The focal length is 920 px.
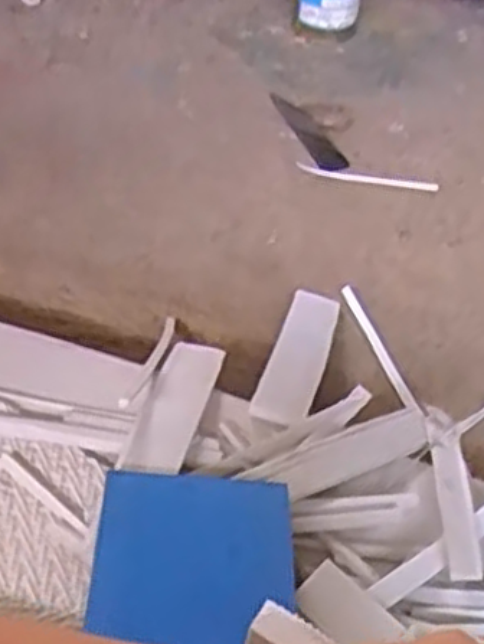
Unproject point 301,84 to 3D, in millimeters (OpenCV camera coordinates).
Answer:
(95, -376, 1500)

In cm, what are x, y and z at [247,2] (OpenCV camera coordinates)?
(0.9, -56.6, 169.1)

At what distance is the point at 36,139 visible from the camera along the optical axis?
52.30 inches

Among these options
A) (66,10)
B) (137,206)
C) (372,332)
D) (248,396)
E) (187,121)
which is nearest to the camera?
(248,396)

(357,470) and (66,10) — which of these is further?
(66,10)

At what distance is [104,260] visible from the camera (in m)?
1.129

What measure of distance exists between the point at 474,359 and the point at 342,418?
0.881 ft

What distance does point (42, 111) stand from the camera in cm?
136.8

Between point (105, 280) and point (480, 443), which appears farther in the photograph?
point (105, 280)

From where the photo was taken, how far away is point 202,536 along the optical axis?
712 millimetres

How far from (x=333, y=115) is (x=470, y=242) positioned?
1.077ft

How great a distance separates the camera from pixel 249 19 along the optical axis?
5.400 ft

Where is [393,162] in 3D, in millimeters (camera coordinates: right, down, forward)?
(219, -229, 1350)

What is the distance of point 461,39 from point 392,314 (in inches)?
28.43

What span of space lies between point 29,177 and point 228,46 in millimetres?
501

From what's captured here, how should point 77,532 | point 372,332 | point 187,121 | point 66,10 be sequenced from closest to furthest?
point 77,532
point 372,332
point 187,121
point 66,10

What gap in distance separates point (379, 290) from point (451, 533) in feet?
1.446

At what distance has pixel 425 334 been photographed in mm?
1091

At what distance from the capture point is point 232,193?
1222mm

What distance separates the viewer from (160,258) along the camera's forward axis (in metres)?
1.136

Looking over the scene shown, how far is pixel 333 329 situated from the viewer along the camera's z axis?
3.482ft

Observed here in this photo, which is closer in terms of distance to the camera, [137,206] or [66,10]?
[137,206]

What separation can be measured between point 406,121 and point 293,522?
0.831 meters
